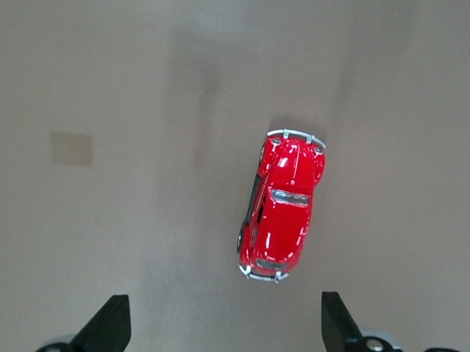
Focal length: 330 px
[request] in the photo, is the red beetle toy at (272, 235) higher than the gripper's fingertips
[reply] Yes.
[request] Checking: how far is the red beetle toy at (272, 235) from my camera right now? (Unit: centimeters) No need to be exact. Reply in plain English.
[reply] About 22 centimeters.
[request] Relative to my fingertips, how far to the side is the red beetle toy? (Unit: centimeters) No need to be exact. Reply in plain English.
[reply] 3 centimeters right.
